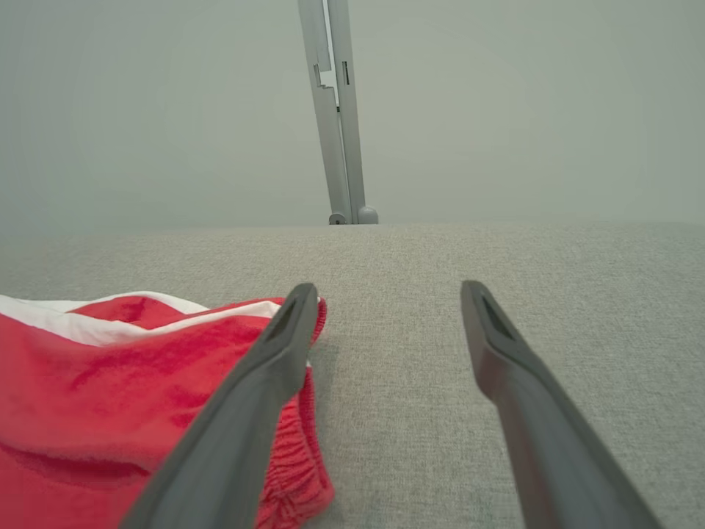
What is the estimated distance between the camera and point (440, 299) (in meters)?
0.271

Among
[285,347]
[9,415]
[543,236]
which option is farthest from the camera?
[543,236]

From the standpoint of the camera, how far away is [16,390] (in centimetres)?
20.1

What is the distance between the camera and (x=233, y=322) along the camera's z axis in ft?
0.678

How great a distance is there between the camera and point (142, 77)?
0.638m

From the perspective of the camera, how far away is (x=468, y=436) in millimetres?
181

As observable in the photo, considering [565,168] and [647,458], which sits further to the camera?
[565,168]

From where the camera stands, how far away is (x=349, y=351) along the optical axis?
0.236m

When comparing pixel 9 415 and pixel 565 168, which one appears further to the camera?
pixel 565 168

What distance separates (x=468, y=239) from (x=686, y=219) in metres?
0.590

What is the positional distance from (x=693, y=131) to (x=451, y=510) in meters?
0.737

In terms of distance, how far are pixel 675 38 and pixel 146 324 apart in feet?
2.515

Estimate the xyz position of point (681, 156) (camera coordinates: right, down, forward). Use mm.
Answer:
(568, -188, 575)

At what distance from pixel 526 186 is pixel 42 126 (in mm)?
935

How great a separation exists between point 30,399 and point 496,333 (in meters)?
0.242

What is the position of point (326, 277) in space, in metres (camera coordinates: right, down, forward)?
(-0.022, 0.011, 0.312)

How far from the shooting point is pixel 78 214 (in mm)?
819

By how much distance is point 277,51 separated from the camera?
58.5cm

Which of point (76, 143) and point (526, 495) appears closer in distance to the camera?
point (526, 495)

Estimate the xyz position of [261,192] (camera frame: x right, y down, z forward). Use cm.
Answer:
(-17.9, -14.3, 72.8)

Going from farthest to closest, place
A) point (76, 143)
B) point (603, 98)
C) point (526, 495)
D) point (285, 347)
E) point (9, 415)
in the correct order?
point (76, 143) > point (603, 98) > point (9, 415) > point (285, 347) > point (526, 495)

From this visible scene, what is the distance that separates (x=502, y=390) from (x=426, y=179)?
63.5cm

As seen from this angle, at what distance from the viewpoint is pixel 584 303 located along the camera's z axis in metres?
0.255
